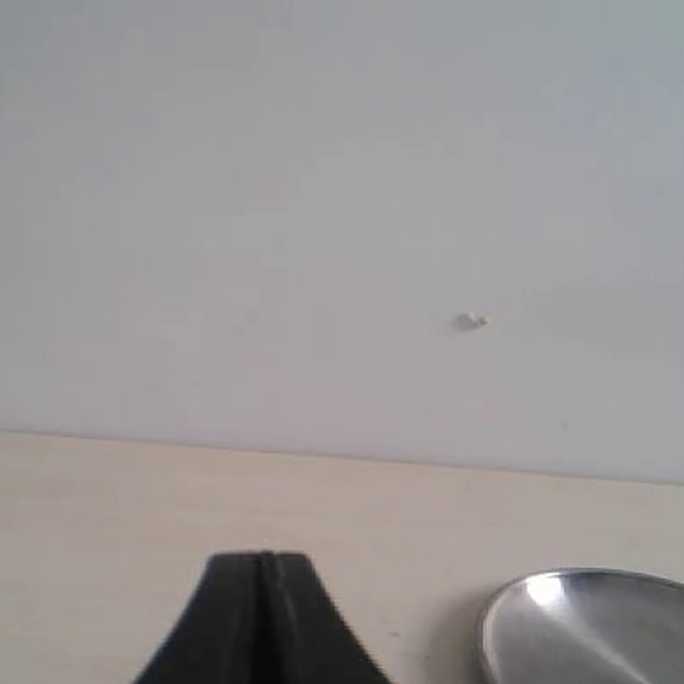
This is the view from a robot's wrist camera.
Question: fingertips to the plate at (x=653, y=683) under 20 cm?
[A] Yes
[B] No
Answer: B

